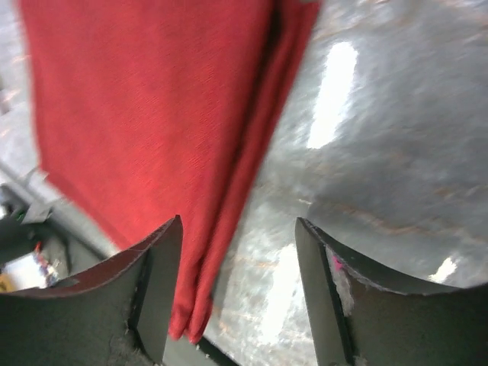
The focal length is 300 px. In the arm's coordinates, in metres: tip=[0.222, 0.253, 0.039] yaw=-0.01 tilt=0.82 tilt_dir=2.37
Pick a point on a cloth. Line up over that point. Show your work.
Cloth: at (160, 94)
Spot straight below the gripper: (266, 208)
Gap right in the picture ≈ -0.071 m
Gap up in the picture ≈ 0.060 m
Picture right, in the arm's axes = (cos(yaw), sin(yaw)) = (cos(-0.01), sin(-0.01)) = (1.000, -0.010)
Picture up, in the arm's axes = (-sin(yaw), cos(yaw)) = (0.010, 1.000)
Move = gap right * picture right + gap up * picture up = -0.071 * (1.000, -0.010) + 0.060 * (0.010, 1.000) = (-0.070, 0.061) m
Goal = tip + move = (0.222, 0.253) + (-0.070, 0.061) = (0.152, 0.314) m
Distance to move = sqrt((-0.070)^2 + 0.061^2) = 0.093 m
Lined up before moving (within 0.02 m)? 0.093 >= 0.02, so no
